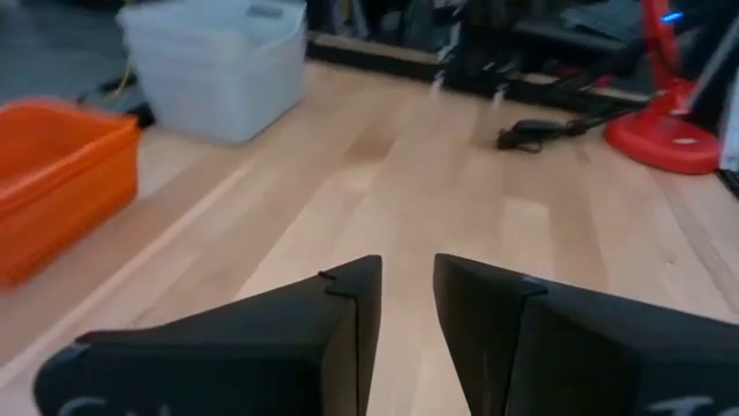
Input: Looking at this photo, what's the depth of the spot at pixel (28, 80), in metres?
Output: roughly 2.598 metres
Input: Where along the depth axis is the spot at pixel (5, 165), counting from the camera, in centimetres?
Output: roughly 32.8 centimetres
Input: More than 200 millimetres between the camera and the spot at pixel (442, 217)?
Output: yes
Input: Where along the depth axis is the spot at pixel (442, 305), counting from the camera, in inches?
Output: roughly 3.8 inches
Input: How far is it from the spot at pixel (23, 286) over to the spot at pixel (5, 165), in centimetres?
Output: roughly 14.1 centimetres
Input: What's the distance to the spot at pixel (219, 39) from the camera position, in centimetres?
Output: roughly 37.1 centimetres
